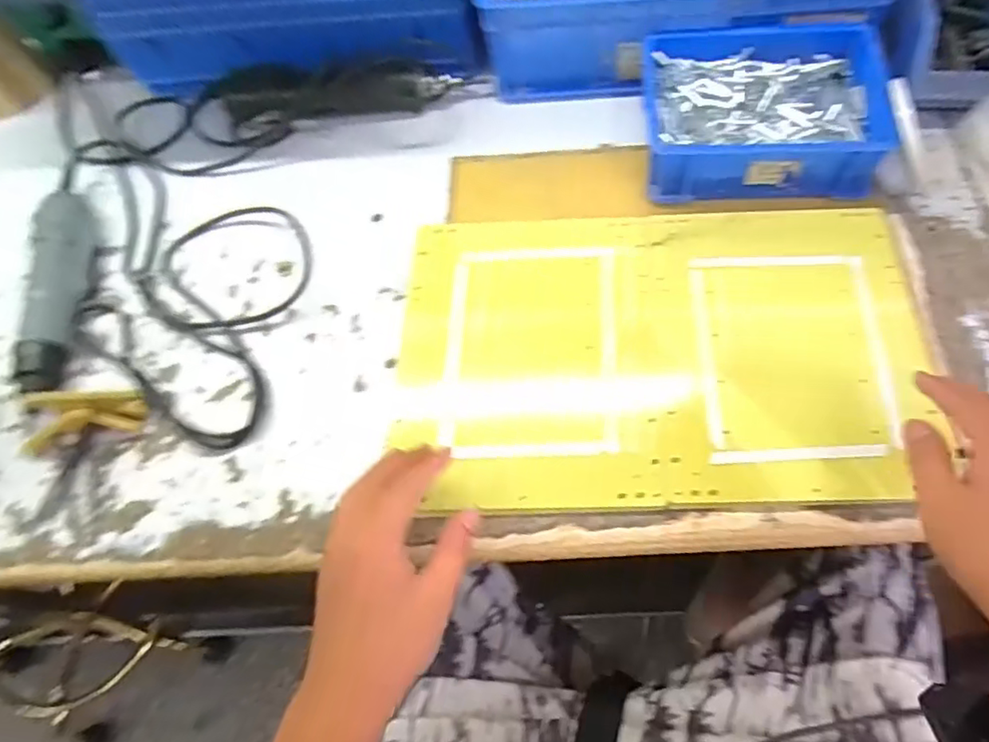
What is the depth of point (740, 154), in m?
0.485
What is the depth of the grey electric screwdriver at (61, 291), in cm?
48.3
